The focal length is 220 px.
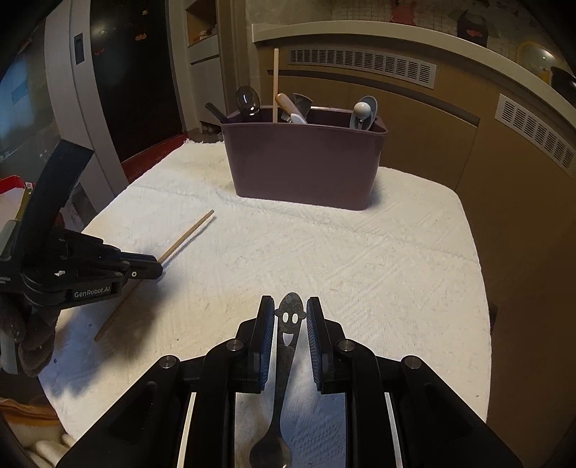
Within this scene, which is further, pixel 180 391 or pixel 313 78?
pixel 313 78

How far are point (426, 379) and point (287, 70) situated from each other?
40.74 inches

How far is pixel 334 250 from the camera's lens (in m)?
0.226

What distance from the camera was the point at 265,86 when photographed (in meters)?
0.868

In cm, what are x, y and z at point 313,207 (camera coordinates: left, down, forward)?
(-3.1, -4.6, 27.4)

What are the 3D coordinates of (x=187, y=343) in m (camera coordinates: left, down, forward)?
(0.086, 0.084, 0.161)

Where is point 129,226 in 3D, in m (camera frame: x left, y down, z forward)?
(0.232, -0.026, 0.264)

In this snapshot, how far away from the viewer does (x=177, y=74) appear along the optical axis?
4.855 feet

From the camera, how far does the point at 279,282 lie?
20.3 cm

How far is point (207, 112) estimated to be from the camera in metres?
1.728

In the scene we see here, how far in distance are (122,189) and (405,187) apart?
1.050 metres

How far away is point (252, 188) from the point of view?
27.9 cm

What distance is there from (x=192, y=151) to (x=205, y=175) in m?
0.133

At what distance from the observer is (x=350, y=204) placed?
26.4 centimetres

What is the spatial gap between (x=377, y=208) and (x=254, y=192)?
0.162 m

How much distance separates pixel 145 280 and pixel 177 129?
7.855 feet

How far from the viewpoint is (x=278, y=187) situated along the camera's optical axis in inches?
10.52

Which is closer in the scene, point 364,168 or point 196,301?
point 196,301

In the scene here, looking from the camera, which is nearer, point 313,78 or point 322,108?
point 322,108

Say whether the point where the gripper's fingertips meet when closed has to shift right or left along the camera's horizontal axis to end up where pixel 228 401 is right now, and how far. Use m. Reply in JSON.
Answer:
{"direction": "left", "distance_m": 0.019}

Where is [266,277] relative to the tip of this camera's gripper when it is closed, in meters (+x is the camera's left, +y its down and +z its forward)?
(0.021, -0.006, 0.078)

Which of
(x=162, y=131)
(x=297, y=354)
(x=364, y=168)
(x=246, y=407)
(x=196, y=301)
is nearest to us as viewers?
(x=246, y=407)

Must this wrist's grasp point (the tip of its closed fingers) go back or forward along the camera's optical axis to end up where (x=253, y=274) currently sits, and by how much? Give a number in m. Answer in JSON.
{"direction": "forward", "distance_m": 0.080}

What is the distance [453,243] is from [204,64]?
207.1 centimetres

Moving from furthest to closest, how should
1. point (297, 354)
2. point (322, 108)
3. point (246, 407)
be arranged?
point (322, 108) > point (297, 354) > point (246, 407)

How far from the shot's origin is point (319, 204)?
27.4 centimetres

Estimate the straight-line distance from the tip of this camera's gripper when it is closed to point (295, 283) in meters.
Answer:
0.072
